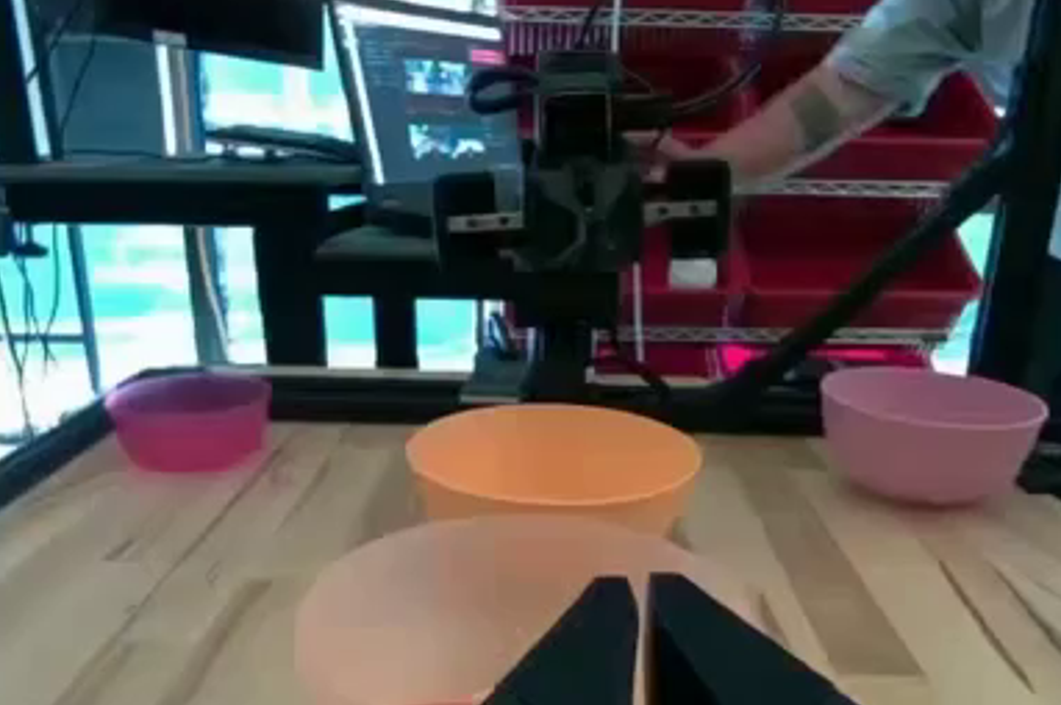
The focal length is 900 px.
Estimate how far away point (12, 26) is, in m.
1.062
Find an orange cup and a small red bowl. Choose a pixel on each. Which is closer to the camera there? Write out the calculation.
Orange cup: at (518, 459), depth ≈ 54.5 cm
Small red bowl: at (190, 417), depth ≈ 64.1 cm
Depths: 54.5 < 64.1
Closer: orange cup
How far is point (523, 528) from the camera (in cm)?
39.2
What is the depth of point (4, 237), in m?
1.150
